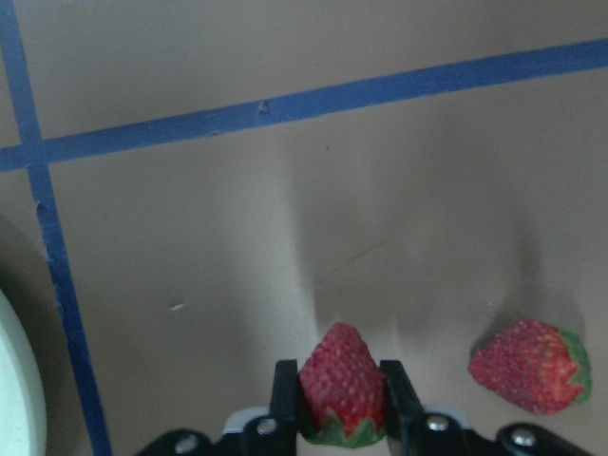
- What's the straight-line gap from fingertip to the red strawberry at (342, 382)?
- 2.3 centimetres
